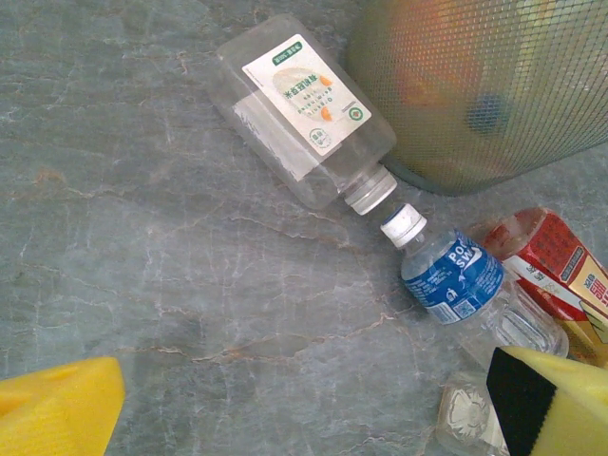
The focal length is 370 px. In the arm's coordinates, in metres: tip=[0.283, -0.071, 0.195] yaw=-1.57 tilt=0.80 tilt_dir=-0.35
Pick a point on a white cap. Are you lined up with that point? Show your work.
White cap: pixel (402, 227)
Spot straight below the gripper: (221, 349)
Gap right in the image ≈ 0.125 m
Gap up in the image ≈ 0.088 m
Image right, in the arm's axes = (cos(yaw), sin(yaw)) = (cos(-1.57), sin(-1.57)) = (0.001, -1.000)
Image up, in the arm's axes = (-sin(yaw), cos(yaw)) = (1.000, 0.001)
Move = gap right × image right + gap up × image up = 0.125 × (0.001, -1.000) + 0.088 × (1.000, 0.001) = (0.088, -0.125) m
Target = tip + move = (0.283, -0.071) + (0.088, -0.125) = (0.371, -0.196) m
Length of the move = √(0.088² + (-0.125)²) = 0.153 m
Lined up (within 0.02 m)? 0.153 ≥ 0.02, so no
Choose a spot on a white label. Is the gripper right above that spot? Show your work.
White label: pixel (298, 83)
Spot straight below the gripper: (221, 349)
Gap right in the image ≈ 0.040 m
Gap up in the image ≈ 0.190 m
Image right, in the arm's axes = (cos(yaw), sin(yaw)) = (cos(-1.57), sin(-1.57)) = (0.001, -1.000)
Image up, in the arm's axes = (-sin(yaw), cos(yaw)) = (1.000, 0.001)
Move = gap right × image right + gap up × image up = 0.040 × (0.001, -1.000) + 0.190 × (1.000, 0.001) = (0.190, -0.040) m
Target = tip + move = (0.283, -0.071) + (0.190, -0.040) = (0.473, -0.111) m
Length of the move = √(0.190² + (-0.040)²) = 0.194 m
Lined up (within 0.02 m)? 0.194 ≥ 0.02, so no
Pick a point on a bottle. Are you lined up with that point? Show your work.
Bottle: pixel (463, 285)
Spot straight below the gripper: (221, 349)
Gap right in the image ≈ 0.161 m
Gap up in the image ≈ 0.043 m
Image right, in the arm's axes = (cos(yaw), sin(yaw)) = (cos(-1.57), sin(-1.57)) = (0.001, -1.000)
Image up, in the arm's axes = (-sin(yaw), cos(yaw)) = (1.000, 0.001)
Move = gap right × image right + gap up × image up = 0.161 × (0.001, -1.000) + 0.043 × (1.000, 0.001) = (0.043, -0.161) m
Target = tip + move = (0.283, -0.071) + (0.043, -0.161) = (0.326, -0.232) m
Length of the move = √(0.043² + (-0.161)²) = 0.167 m
Lined up (within 0.02 m)? 0.167 ≥ 0.02, so no
